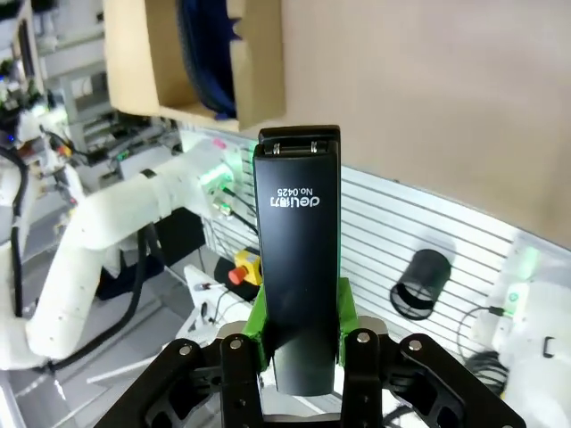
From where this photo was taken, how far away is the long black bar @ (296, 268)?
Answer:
11.3 cm
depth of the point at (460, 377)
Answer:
8.0 cm
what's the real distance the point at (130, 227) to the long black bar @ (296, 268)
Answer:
59.1 cm
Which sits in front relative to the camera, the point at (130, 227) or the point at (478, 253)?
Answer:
the point at (478, 253)
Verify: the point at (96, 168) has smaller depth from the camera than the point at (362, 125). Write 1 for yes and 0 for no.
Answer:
0
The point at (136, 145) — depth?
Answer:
229.2 cm
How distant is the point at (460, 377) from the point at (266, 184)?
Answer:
8.7 cm
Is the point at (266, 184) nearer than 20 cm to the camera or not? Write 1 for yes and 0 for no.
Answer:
1
